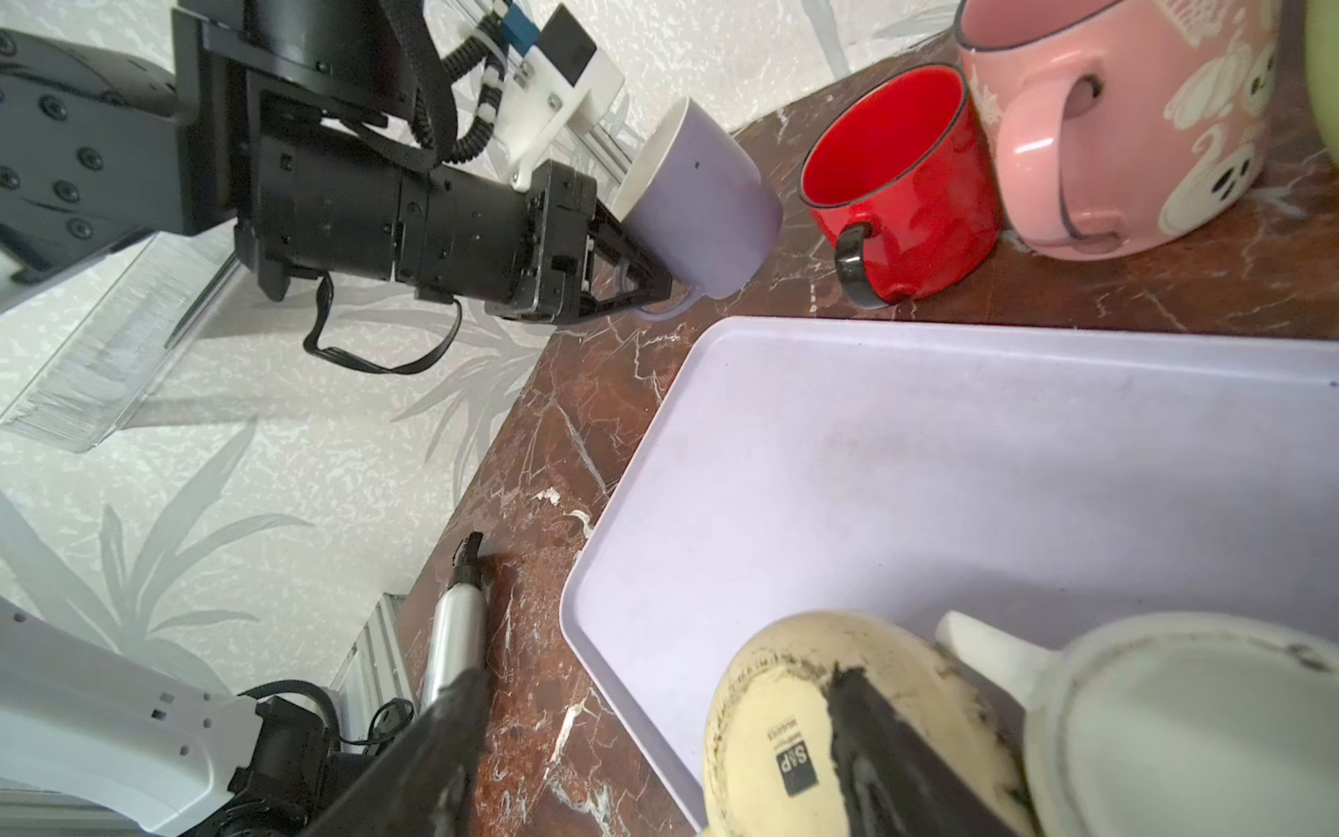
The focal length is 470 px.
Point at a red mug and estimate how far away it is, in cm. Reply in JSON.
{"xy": [899, 193], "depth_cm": 23.0}
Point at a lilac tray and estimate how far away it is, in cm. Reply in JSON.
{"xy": [1048, 480], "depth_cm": 20.0}
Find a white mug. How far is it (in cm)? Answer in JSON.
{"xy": [1183, 710], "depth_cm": 8.5}
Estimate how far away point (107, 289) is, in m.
0.466
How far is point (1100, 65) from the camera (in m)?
0.158
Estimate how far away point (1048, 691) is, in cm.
10.2
